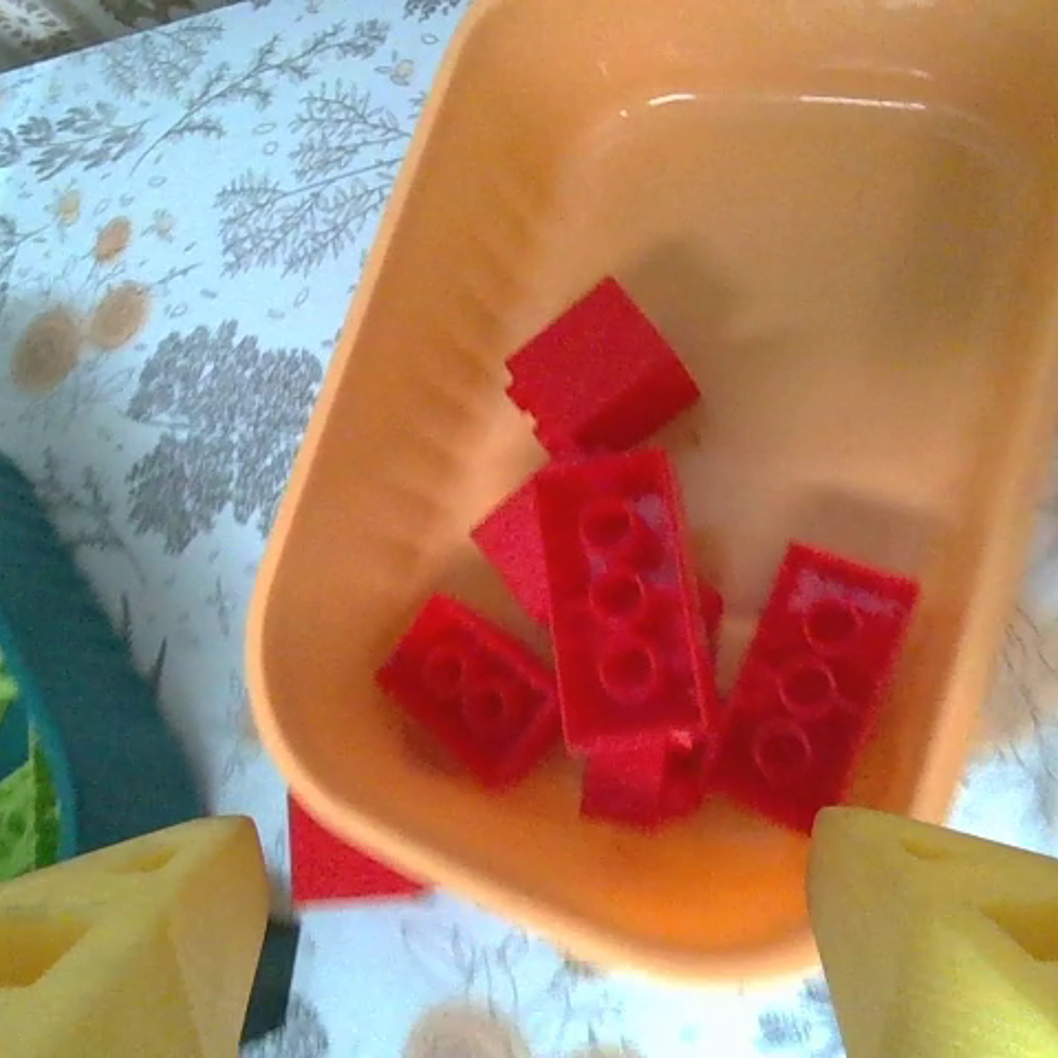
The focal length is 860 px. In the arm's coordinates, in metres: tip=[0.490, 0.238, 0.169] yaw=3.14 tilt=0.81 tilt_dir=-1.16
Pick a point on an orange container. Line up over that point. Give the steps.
Orange container: pixel (386, 463)
Where the gripper would land: (732, 811)
Offset right in the picture ≈ -0.085 m
Offset up in the picture ≈ 0.094 m
Picture right, in the arm's axes = (cos(yaw), sin(yaw)) = (cos(3.14), sin(3.14)) = (-1.000, 0.002)
Picture up, in the arm's axes = (-sin(yaw), cos(yaw)) = (-0.002, -1.000)
Move = offset right × picture right + offset up × picture up = -0.085 × (-1.000, 0.002) + 0.094 × (-0.002, -1.000) = (0.085, -0.094) m
New position = tip + move = (0.490, 0.238) + (0.085, -0.094) = (0.575, 0.144) m
Length of the move = √(0.085² + (-0.094)²) = 0.127 m
Lined up before moving (within 0.02 m)? 0.127 ≥ 0.02, so no
